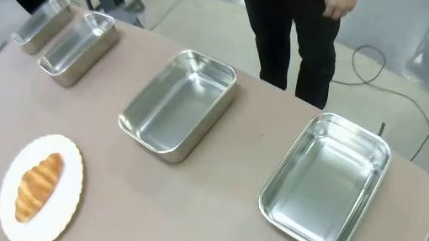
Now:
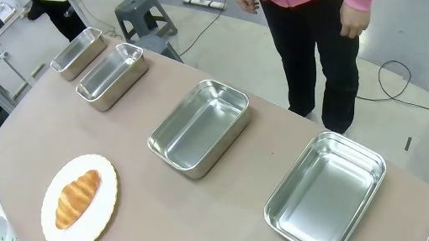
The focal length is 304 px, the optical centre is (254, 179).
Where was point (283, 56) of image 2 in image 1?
[258, 34]
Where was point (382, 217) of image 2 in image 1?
[383, 208]
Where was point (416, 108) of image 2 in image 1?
[390, 94]
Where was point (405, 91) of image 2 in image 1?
[379, 77]
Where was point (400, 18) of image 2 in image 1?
[376, 4]
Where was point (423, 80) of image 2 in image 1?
[397, 66]
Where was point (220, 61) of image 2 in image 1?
[189, 39]
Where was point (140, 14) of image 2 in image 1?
out of view
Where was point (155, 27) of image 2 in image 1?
[121, 3]
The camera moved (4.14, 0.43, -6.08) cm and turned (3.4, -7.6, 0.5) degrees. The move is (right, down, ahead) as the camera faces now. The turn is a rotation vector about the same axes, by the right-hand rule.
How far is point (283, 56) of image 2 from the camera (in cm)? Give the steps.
In image 1: (258, 34)
Lens distortion: too large to triangulate
Depth by eye ≈ 118.2 cm
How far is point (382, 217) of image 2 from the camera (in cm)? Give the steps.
In image 1: (383, 208)
Lens distortion: too large to triangulate
Depth by eye ≈ 44.5 cm
